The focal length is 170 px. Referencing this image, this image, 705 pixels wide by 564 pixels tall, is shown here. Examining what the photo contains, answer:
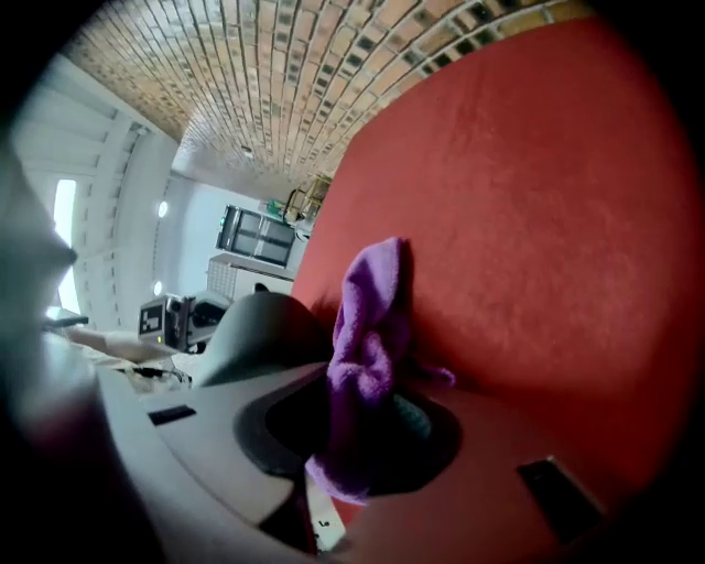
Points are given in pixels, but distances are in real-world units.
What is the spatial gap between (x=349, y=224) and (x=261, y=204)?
5.385m

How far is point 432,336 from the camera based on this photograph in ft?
0.321

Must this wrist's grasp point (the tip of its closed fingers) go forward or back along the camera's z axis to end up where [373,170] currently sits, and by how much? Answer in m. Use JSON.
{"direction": "forward", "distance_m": 0.128}

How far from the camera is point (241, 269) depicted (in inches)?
97.46

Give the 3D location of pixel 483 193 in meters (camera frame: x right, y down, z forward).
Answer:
(0.088, -0.057, 0.085)

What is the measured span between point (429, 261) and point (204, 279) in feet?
19.008

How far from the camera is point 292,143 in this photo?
96.3 centimetres

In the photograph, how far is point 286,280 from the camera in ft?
9.414

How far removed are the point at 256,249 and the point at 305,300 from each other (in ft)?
18.417

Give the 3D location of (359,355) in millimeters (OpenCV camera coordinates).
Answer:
(6, 47, 97)

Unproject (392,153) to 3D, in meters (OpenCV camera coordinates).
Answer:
(0.060, -0.176, 0.197)

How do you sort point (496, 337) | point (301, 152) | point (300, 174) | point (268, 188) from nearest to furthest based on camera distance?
point (496, 337)
point (301, 152)
point (300, 174)
point (268, 188)

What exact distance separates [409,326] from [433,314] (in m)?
0.019

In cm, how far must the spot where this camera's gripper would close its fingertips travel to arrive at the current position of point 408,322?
5.3

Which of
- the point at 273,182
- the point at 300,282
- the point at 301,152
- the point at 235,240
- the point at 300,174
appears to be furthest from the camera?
the point at 235,240

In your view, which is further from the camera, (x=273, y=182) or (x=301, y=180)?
(x=273, y=182)

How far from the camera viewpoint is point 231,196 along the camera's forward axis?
3965 mm

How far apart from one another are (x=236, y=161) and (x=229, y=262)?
62.59 inches

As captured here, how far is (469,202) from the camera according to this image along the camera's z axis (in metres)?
0.093

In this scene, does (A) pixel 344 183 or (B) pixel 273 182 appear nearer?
(A) pixel 344 183

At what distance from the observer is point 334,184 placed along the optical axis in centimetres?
42.7

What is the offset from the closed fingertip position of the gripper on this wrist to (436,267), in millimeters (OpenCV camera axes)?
(68, -61, 2)

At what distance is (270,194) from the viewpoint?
335.6 cm

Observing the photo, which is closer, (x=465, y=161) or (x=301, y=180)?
(x=465, y=161)

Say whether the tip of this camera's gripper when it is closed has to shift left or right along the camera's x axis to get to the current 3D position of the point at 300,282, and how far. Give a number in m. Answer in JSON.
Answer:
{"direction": "left", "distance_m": 0.133}

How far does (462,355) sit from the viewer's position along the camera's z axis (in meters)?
0.078

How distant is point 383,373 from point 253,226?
231.21 inches
